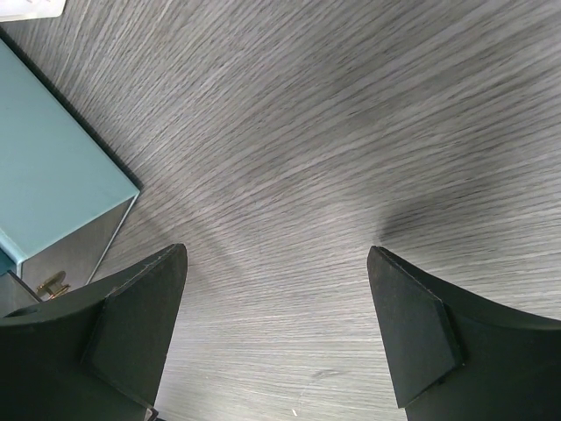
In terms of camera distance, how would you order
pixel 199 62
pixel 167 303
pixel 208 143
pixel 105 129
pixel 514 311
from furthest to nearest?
pixel 105 129 > pixel 208 143 > pixel 199 62 > pixel 167 303 > pixel 514 311

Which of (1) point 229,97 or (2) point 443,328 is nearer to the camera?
(2) point 443,328

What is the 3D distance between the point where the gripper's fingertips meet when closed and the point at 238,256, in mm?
71

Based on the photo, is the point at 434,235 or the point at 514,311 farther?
the point at 434,235

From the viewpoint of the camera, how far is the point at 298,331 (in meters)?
0.224

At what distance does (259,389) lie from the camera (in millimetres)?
302

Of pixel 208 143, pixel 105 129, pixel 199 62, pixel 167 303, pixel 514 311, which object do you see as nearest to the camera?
pixel 514 311

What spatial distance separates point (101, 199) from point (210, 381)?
0.785ft

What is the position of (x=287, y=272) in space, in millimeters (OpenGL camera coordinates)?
(4, -36, -198)

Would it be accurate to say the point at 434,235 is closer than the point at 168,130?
Yes

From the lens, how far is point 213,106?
16.3 cm

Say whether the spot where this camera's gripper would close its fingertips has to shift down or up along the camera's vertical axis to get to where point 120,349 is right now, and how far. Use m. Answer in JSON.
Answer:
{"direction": "down", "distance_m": 0.019}

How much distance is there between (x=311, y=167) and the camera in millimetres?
152

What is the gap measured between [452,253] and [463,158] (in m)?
0.041

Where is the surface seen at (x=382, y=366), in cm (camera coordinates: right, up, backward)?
(5.9, -9.1, -19.8)

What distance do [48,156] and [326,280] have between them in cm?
17.6

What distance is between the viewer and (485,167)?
4.58 inches

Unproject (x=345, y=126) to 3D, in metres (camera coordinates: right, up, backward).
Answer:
(0.025, 0.033, -0.134)

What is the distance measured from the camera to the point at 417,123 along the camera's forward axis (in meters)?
0.120

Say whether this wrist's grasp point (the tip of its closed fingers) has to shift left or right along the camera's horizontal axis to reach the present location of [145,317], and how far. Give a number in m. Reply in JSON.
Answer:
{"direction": "left", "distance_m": 0.039}

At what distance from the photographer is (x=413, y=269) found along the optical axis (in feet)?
0.367

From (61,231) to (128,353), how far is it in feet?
0.406

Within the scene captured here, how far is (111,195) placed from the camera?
0.212 metres

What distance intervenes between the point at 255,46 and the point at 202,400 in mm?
401

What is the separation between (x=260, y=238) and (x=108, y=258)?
0.203 m

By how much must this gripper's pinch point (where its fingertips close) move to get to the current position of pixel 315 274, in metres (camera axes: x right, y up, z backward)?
(0.021, -0.017, -0.038)

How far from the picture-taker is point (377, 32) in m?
0.112
